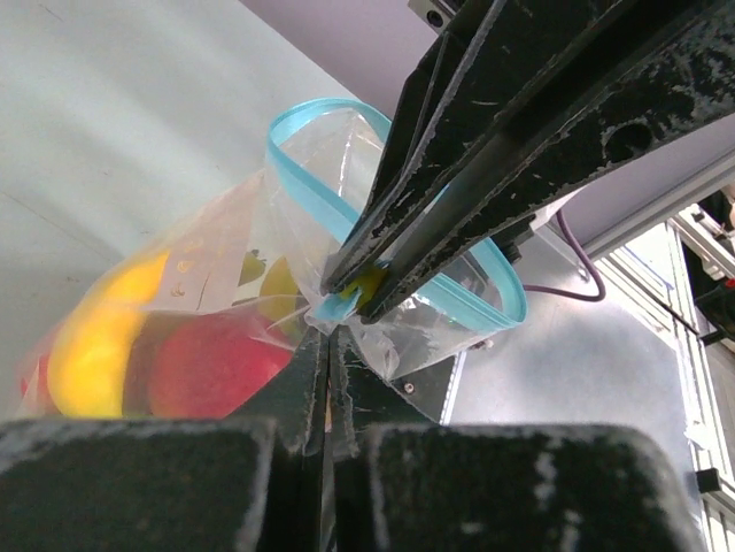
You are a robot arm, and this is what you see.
- true distance the spot at pixel column 679, row 67 to the spot at pixel column 84, row 384 (cm): 25
- depth of the spot at pixel column 84, row 384 (cm): 22
- distant one of the spot at pixel column 511, row 411, the spot at pixel column 480, row 161: spot at pixel column 511, row 411
- more remote of the spot at pixel column 442, row 198 and the spot at pixel column 642, row 225: spot at pixel column 642, row 225
- distance the spot at pixel column 474, row 421 to the spot at pixel column 511, row 411 (cm): 4
- the spot at pixel column 474, row 421 vs the spot at pixel column 679, row 67 nearer camera: spot at pixel column 679, row 67
- the spot at pixel column 642, row 225–the spot at pixel column 480, row 161 distance (cm): 70
